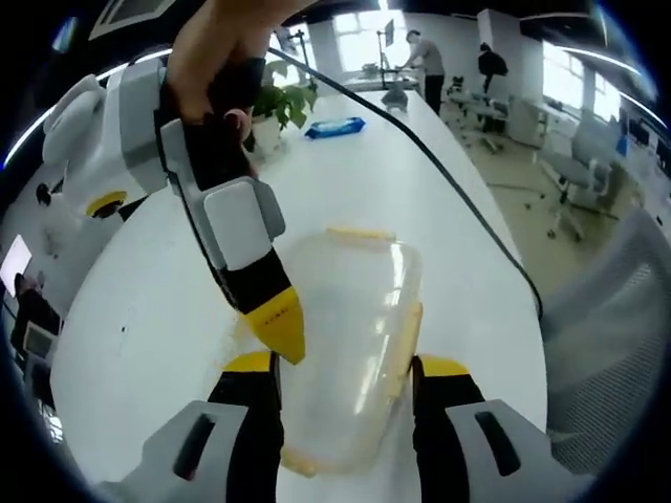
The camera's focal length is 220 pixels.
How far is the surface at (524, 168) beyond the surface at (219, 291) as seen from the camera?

Approximately 145.7 centimetres.

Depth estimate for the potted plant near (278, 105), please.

Close to 48.9 centimetres.

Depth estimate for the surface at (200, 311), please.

About 24.1 centimetres.

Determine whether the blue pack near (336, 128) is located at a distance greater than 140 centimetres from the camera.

no

